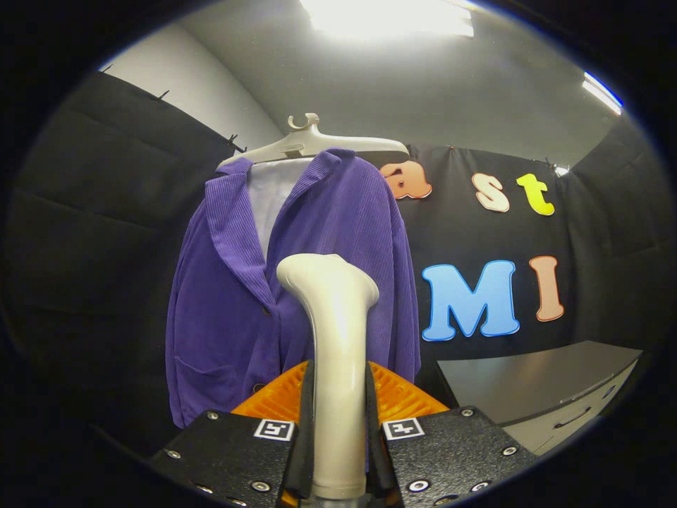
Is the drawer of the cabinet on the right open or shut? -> The drawer is shut.
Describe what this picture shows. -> A gripper holds a cream-coloured handle-like object in front of a purple corduroy jacket on a white hanger, with colourful letters on a black cloth wall and a cabinet to the right.
what depth is the point at (193,144) at
Answer in meters. Reply in plain English. -> Roughly 0.839 m.
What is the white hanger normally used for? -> It is used for hanging up clothes such as jackets and shirts.
Which is nearer in depth, the point at (429,111) or the point at (300,393)? Reply in plain English. -> I'd say the point at (300,393).
What's the depth of the point seen at (336,331) in this frame, in meters? Reply in plain English. -> Around 0.134 m.
